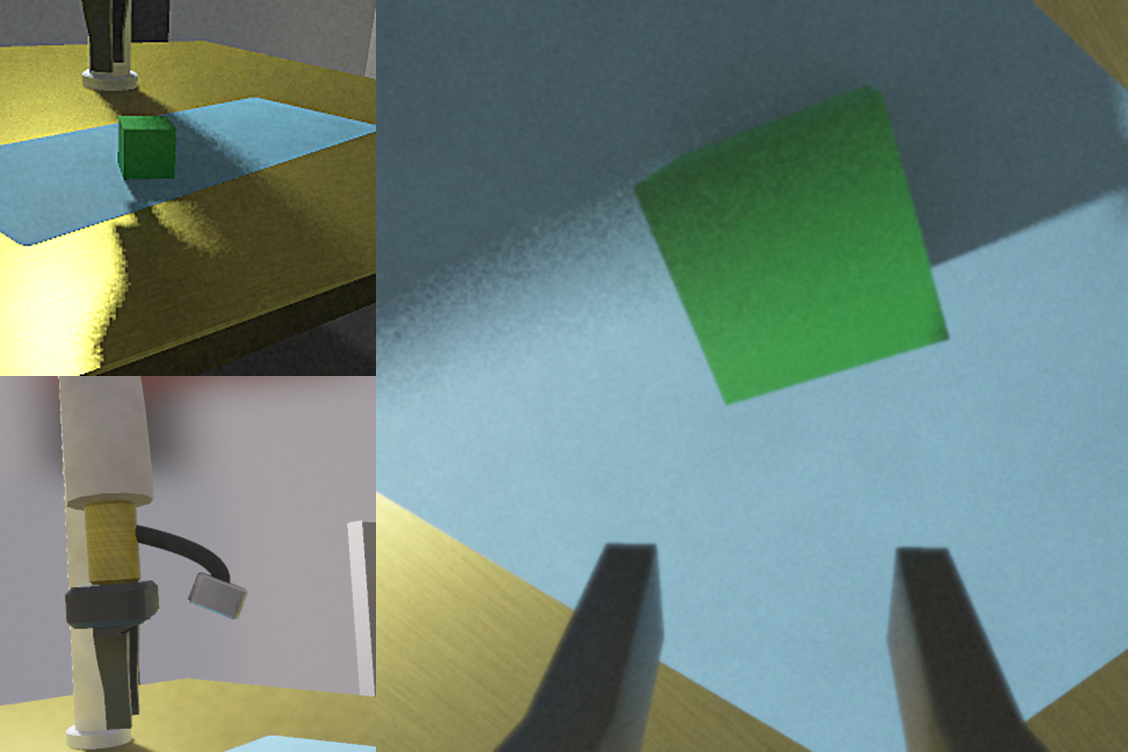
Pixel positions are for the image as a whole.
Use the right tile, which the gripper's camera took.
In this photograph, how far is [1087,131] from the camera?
6.33 inches

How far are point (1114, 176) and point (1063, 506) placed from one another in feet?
0.316

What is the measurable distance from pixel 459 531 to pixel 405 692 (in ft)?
0.277

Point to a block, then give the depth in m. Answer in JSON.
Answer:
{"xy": [797, 248], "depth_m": 0.131}

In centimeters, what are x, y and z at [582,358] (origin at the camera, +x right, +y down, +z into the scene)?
(-4.8, -0.5, 19.8)

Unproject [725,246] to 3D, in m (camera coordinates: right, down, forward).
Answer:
(-0.005, -0.025, 0.132)

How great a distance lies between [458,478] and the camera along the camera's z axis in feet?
0.722

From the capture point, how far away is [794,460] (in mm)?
206

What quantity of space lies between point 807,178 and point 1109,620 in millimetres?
183

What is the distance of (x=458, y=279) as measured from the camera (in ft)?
0.631

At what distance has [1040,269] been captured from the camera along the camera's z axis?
0.574 ft

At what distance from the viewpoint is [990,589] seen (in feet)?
0.717

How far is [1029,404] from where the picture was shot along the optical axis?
191mm

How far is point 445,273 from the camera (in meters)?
0.192
